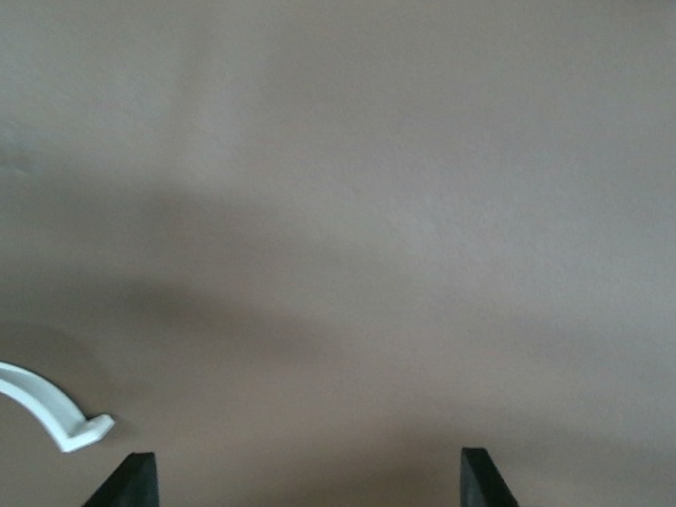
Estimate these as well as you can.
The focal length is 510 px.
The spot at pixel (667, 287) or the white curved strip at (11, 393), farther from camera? The spot at pixel (667, 287).
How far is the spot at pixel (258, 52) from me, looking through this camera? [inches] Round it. Roughly 14 inches.
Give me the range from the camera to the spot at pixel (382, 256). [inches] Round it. Roughly 14 inches.
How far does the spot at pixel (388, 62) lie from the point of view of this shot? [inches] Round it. Roughly 14 inches.
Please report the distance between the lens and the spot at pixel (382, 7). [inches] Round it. Roughly 14 inches.
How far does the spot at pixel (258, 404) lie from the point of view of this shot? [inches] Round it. Roughly 14 inches.
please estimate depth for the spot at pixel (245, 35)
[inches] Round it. Roughly 13 inches.
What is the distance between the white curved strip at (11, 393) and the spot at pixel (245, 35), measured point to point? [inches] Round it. Roughly 11 inches.
